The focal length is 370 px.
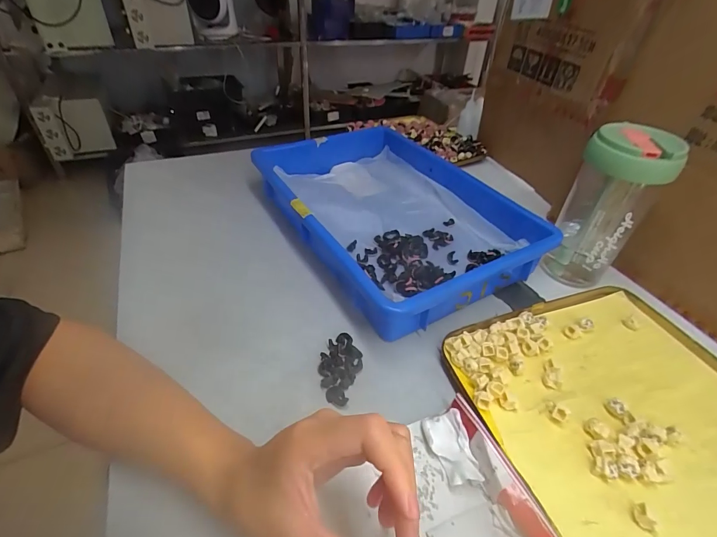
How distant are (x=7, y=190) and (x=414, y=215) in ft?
6.903

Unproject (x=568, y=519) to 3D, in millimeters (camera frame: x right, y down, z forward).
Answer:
(146, 174, 257)

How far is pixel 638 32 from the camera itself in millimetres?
406

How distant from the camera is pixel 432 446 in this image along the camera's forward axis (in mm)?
281

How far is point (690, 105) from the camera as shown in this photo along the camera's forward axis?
1.334 feet

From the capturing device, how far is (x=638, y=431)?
29.2 cm

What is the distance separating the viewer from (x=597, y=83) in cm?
45.2

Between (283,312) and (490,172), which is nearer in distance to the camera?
(283,312)

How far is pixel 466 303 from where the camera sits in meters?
0.400

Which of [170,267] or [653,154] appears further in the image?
[170,267]

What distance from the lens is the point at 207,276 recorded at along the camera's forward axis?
432mm

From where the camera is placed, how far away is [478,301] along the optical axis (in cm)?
41.7

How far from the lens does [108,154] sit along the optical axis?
192.7cm

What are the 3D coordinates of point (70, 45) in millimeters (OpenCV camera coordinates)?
(-1158, -898, 1487)

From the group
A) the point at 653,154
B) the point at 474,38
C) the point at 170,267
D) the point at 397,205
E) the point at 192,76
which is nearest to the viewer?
the point at 653,154

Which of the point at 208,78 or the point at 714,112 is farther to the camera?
the point at 208,78

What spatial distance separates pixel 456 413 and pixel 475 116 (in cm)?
61.6

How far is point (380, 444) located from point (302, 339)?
199mm

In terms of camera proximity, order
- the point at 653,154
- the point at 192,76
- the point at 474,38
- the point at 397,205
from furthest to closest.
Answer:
1. the point at 474,38
2. the point at 192,76
3. the point at 397,205
4. the point at 653,154

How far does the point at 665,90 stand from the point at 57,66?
2.573 meters

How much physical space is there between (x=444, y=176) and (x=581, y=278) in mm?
224

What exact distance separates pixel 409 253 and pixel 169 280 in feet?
0.932

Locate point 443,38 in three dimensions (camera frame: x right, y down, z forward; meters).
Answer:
(0.549, -1.493, 2.397)
